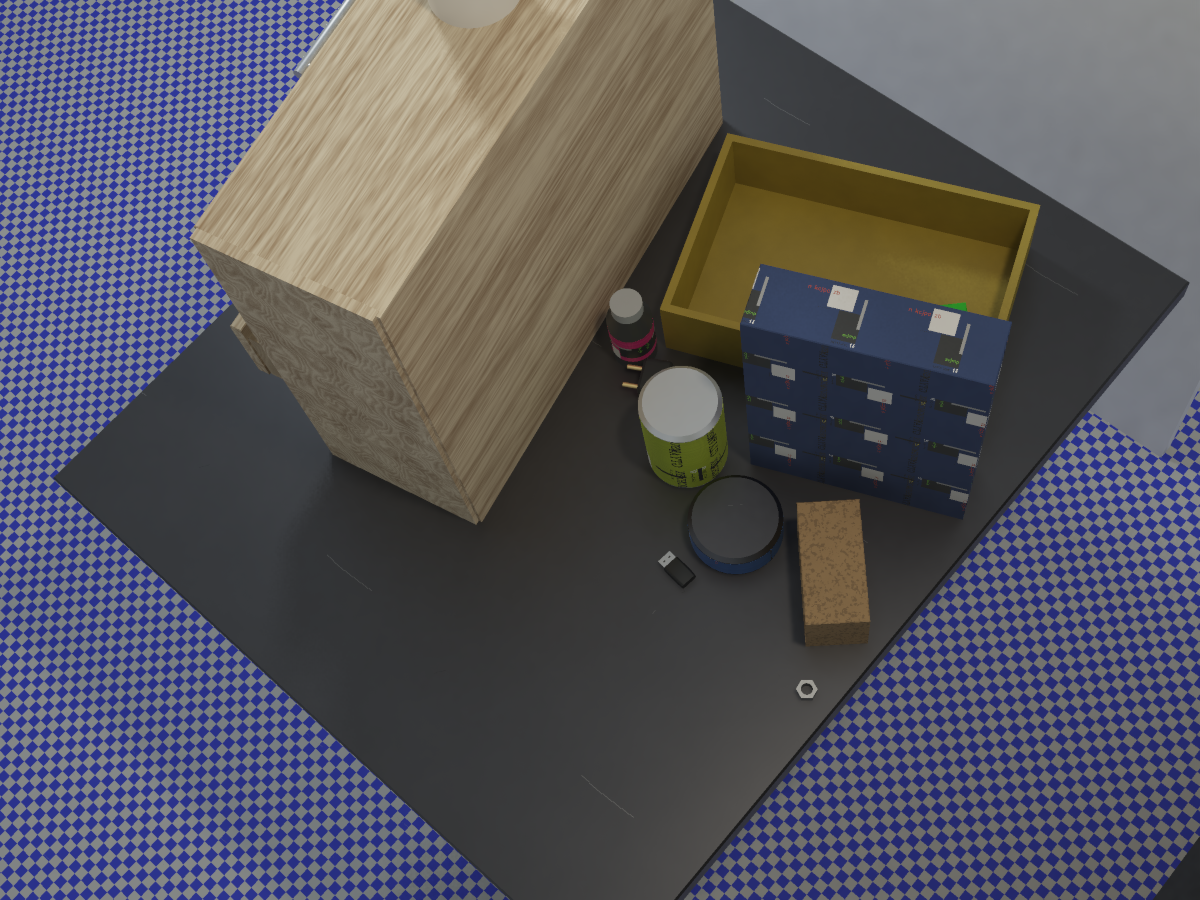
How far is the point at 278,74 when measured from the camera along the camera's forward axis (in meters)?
2.680

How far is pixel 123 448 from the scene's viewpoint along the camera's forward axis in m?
1.571

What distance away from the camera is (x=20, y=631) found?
2.324m

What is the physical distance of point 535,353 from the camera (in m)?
1.439

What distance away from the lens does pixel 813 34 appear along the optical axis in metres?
2.030

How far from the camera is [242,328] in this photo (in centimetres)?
138.8

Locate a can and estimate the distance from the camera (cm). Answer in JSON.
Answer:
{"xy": [683, 426], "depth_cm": 139.0}

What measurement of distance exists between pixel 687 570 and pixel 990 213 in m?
0.438

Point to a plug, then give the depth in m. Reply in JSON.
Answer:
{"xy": [677, 570], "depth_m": 1.445}

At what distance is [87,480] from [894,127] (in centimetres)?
86.6

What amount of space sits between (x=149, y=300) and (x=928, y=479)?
153.1 centimetres

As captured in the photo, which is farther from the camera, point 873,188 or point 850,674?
point 873,188

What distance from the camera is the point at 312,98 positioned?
1.223m

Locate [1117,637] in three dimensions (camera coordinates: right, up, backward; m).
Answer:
(0.684, -0.248, -2.137)

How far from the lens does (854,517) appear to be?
4.555 ft

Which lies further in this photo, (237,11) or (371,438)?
(237,11)

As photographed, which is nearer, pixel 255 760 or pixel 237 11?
pixel 255 760

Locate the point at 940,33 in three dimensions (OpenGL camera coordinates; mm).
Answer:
(387, 474, -1840)

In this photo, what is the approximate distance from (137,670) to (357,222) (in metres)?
1.295
